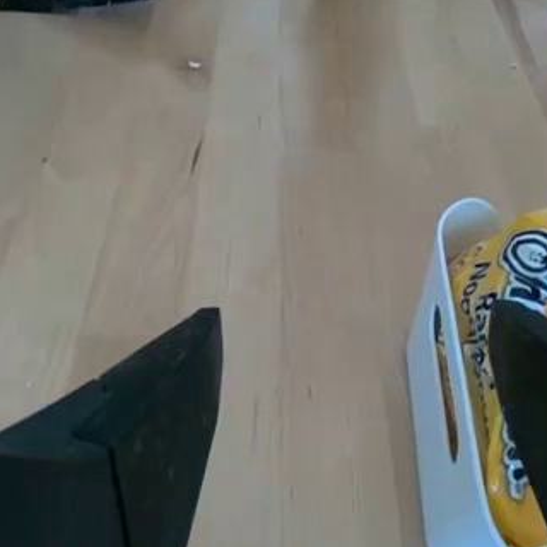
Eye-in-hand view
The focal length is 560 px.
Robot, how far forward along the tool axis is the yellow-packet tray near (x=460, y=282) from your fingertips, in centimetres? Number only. 8.3
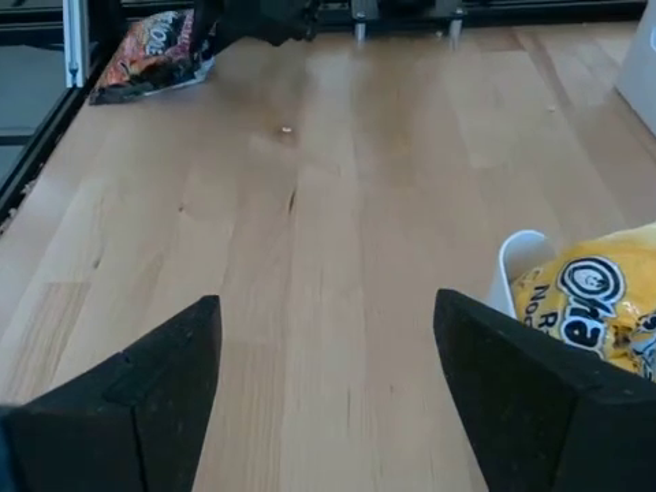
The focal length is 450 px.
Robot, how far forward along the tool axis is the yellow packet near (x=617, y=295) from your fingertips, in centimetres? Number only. 5.2
